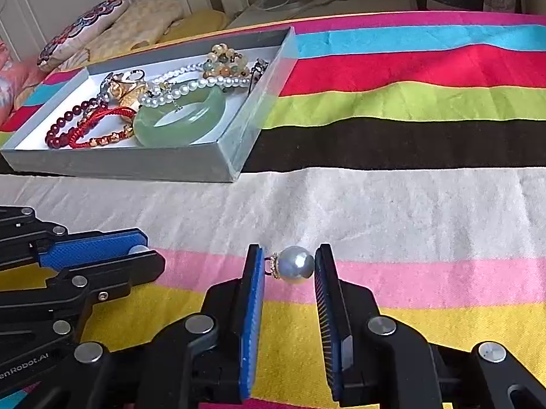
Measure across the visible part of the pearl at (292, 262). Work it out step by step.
Real size ≈ 1.4 cm
Edges: (292, 245), (292, 284)
Apparent size = 284 - 245 = 39 px
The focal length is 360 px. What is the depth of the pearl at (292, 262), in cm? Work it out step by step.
Distance = focal length × real size / apparent size = 360 × 1.4 / 39 = 12.9 cm
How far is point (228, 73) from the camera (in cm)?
31.6
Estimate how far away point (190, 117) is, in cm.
24.6
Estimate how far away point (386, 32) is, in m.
0.333
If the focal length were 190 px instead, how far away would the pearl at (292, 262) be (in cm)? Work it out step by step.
Distance = focal length × real size / apparent size = 190 × 1.4 / 39 = 6.8 cm
